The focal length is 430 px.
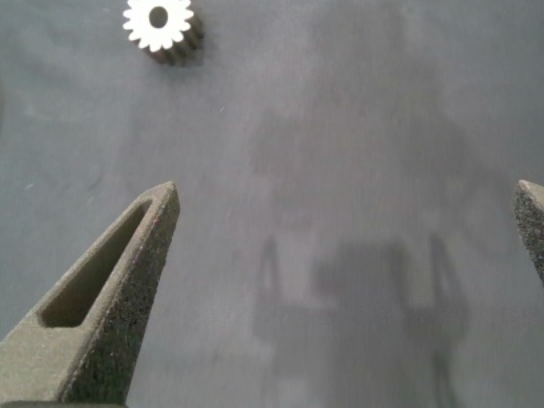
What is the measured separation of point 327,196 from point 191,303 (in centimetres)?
11.2

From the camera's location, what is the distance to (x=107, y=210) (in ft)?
0.985

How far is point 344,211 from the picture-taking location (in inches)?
10.87

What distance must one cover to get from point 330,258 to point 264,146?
3.34 inches

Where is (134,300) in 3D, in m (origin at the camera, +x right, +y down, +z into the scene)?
(-0.030, 0.021, 0.096)

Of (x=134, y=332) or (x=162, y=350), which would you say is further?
(x=162, y=350)

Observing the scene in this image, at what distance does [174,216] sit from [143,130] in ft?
0.631

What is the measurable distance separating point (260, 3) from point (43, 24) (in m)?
0.155

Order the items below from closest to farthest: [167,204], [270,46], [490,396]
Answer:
[167,204]
[490,396]
[270,46]

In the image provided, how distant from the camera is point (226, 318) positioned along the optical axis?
0.921ft

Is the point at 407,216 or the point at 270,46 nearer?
the point at 407,216

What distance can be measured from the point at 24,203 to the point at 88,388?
27.4 centimetres

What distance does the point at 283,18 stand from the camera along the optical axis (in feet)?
0.967

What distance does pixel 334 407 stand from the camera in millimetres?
266

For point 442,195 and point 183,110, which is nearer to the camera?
point 442,195

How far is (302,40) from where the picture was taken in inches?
11.46

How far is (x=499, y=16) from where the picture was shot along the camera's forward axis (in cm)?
27.1

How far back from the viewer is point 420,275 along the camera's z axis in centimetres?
26.5

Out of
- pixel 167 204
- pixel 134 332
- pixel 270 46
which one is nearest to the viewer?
pixel 134 332

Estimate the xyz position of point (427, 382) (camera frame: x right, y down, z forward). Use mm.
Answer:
(96, 111, 259)

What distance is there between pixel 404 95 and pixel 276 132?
87 mm

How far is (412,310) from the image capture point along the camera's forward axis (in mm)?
264

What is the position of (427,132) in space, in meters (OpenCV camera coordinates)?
(0.100, -0.046, 0.272)
